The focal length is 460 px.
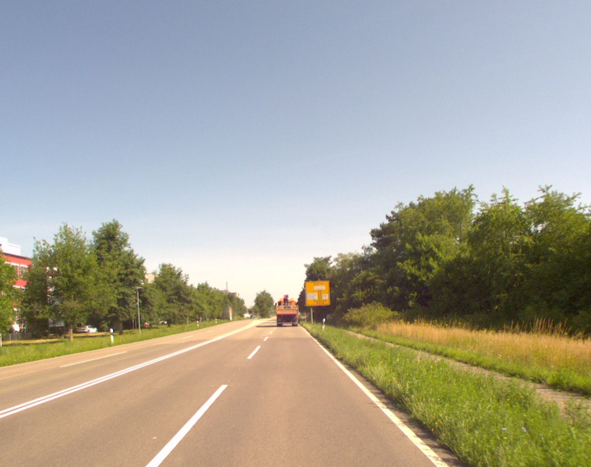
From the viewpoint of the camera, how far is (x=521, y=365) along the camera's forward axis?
1068 cm

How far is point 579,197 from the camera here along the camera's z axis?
29.8 meters

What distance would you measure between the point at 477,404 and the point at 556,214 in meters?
28.2

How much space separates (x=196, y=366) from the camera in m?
13.4

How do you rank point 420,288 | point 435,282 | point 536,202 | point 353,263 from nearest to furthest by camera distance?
1. point 536,202
2. point 435,282
3. point 420,288
4. point 353,263

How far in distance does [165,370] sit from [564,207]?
2737 centimetres

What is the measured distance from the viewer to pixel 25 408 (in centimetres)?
729

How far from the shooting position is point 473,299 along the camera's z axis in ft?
111

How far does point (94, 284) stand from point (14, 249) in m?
46.5

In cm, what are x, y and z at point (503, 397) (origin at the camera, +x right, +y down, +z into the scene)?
(323, 252, 684)

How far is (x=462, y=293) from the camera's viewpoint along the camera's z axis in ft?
115

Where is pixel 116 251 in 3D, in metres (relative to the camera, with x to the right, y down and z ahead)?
(-22.46, 2.41, 56.73)

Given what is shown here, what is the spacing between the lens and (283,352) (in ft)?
57.6

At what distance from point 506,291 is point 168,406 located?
28.4 metres

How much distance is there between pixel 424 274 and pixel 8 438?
134 feet

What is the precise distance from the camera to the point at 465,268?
35.2m

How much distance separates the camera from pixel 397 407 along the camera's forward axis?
23.0ft

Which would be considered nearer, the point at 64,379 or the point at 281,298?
the point at 64,379

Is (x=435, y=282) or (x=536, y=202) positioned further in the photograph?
(x=435, y=282)

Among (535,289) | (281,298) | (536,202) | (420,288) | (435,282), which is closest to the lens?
(535,289)

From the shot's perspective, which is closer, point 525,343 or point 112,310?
point 525,343

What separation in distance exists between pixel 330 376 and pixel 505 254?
25.0 meters

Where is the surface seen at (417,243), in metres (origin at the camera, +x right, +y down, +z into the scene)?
(12.15, 1.20, 46.39)
